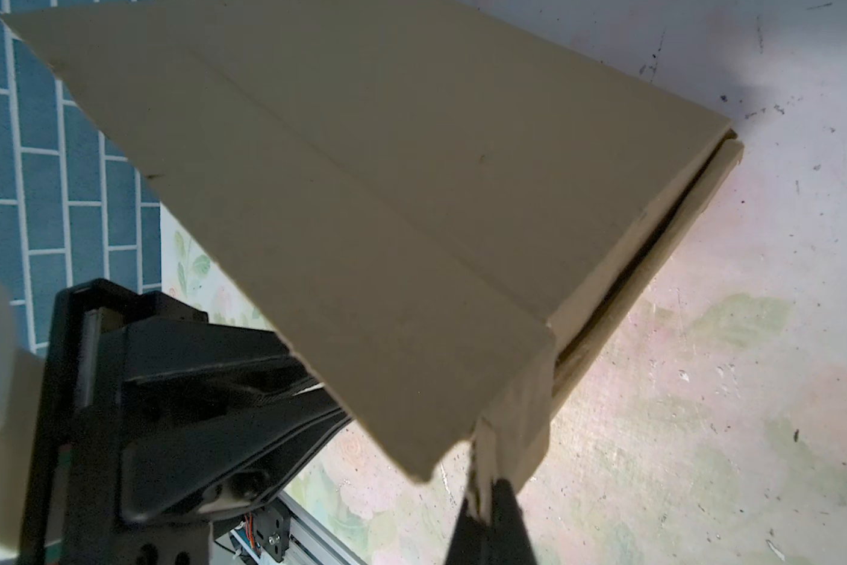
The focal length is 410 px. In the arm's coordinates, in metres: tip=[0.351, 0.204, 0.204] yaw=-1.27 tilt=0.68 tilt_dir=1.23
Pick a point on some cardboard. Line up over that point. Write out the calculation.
Cardboard: pixel (428, 182)
Going straight down, the gripper lands at: (520, 461)
Gap right in the image ≈ -0.035 m
Gap up in the image ≈ 0.073 m
Image right, in the arm's axes = (cos(yaw), sin(yaw)) = (cos(-1.27), sin(-1.27)) = (0.296, -0.955)
Image up, in the arm's axes = (-sin(yaw), cos(yaw)) = (0.955, 0.296)
Move = gap right × image right + gap up × image up = -0.035 × (0.296, -0.955) + 0.073 × (0.955, 0.296) = (0.059, 0.055) m
Goal = tip + move = (0.351, 0.204) + (0.059, 0.055) = (0.410, 0.259) m
Length of the move = √(0.059² + 0.055²) = 0.081 m
Lined up before moving (within 0.02 m)? 0.081 ≥ 0.02, so no
